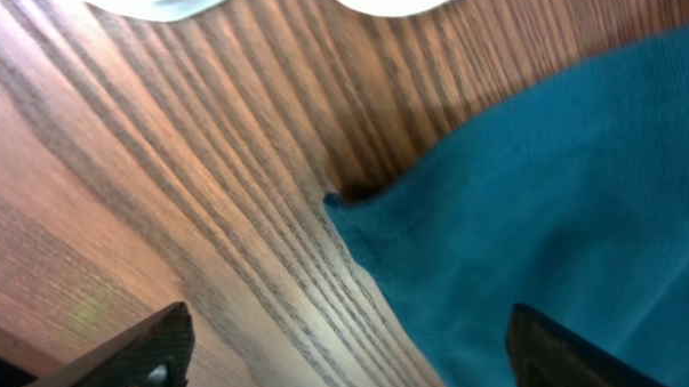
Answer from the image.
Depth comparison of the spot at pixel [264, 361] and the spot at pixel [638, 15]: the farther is the spot at pixel [264, 361].
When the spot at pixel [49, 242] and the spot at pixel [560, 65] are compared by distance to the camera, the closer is the spot at pixel [560, 65].
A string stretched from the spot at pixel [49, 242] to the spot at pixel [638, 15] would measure 0.202 m.
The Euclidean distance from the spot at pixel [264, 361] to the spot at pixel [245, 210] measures 0.088 m.
